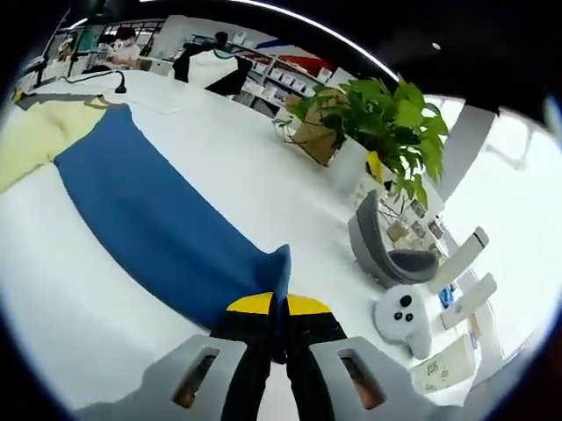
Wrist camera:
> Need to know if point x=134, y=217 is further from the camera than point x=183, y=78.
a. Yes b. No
b.
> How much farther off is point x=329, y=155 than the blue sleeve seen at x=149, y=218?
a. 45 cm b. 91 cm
a.
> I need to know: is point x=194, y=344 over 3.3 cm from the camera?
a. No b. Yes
b.
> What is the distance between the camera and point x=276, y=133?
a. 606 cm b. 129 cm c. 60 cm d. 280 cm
c.
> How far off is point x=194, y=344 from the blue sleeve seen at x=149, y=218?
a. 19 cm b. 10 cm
b.
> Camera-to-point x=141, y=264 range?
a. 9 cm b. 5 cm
a.
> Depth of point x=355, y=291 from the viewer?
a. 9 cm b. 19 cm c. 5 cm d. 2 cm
b.
